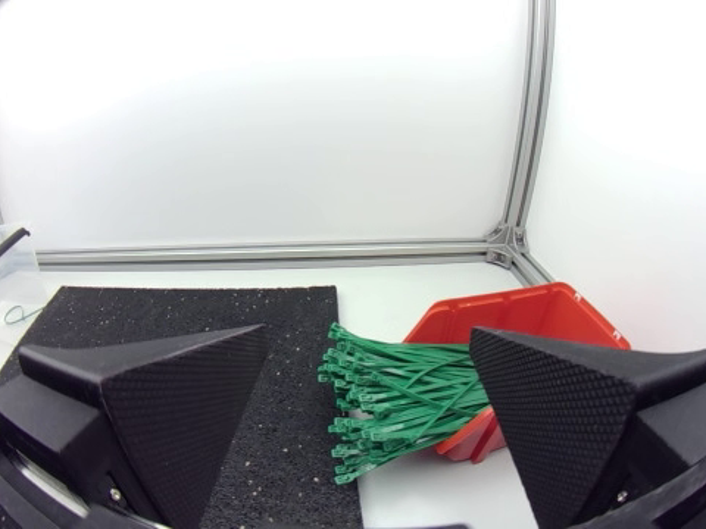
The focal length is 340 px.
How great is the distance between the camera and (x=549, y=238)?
1.774 ft

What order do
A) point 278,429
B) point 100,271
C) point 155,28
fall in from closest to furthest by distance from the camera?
point 278,429 < point 155,28 < point 100,271

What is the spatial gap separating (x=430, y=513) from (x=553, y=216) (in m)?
0.517

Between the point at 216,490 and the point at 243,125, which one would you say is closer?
the point at 216,490

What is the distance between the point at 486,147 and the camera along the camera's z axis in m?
0.582

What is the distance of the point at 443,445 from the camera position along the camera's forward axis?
25.3cm

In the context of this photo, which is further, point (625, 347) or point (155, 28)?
point (155, 28)

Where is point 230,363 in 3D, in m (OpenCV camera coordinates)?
(-0.037, 0.030, 0.093)

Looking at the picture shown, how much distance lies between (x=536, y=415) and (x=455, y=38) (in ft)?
1.978

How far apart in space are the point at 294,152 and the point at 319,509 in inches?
21.04

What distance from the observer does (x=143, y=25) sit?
0.397 meters

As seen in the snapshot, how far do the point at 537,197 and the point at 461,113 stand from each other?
0.219 meters

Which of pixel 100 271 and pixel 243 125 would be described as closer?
pixel 243 125

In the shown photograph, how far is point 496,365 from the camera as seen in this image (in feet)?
0.314

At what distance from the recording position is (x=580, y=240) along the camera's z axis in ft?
1.492

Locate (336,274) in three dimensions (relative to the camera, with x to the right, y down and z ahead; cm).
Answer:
(-3.1, 1.8, 61.6)

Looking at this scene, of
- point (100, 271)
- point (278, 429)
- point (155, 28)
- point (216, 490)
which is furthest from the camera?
point (100, 271)

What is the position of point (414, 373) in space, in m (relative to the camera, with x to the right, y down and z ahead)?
(0.057, 0.106, 0.306)

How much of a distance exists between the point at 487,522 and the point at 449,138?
59.3 cm

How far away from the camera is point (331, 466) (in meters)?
0.292

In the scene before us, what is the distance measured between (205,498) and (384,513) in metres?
0.256

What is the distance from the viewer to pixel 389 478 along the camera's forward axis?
0.287 metres

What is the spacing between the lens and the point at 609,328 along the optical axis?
29.4 cm
